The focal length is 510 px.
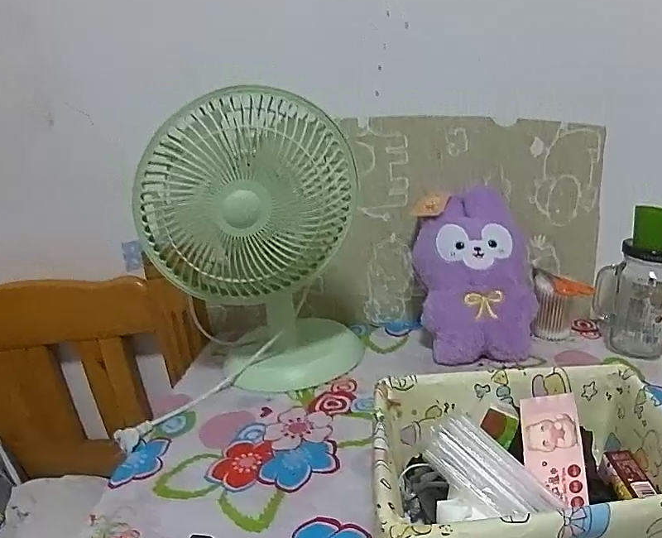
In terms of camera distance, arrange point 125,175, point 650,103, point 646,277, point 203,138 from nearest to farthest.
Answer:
point 203,138, point 646,277, point 650,103, point 125,175

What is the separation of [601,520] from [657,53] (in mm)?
650

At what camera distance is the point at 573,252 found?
65.6cm

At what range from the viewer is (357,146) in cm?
66.1

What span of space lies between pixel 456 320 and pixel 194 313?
14.52 inches

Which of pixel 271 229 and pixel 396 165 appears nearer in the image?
pixel 271 229

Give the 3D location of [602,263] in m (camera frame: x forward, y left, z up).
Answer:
(0.653, -0.379, 0.022)

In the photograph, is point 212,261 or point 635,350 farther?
point 635,350

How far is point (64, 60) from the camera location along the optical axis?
0.664 metres

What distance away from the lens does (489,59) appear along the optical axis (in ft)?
1.992

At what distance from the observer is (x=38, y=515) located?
0.511 m

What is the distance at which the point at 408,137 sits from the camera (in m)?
0.650

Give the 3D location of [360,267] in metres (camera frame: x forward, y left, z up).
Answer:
(0.703, -0.040, 0.002)

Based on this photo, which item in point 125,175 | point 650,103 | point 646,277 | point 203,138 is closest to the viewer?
point 203,138

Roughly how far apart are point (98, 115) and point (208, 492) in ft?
1.857

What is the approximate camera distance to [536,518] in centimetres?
20.2

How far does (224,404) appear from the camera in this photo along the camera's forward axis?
0.540 meters

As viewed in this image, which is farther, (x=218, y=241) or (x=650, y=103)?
(x=650, y=103)

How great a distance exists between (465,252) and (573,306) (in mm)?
170

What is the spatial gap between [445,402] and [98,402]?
0.654 m

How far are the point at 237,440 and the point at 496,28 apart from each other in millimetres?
581

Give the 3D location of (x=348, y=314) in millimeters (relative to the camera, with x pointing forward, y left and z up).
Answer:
(723, -25, -65)

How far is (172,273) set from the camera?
0.499m
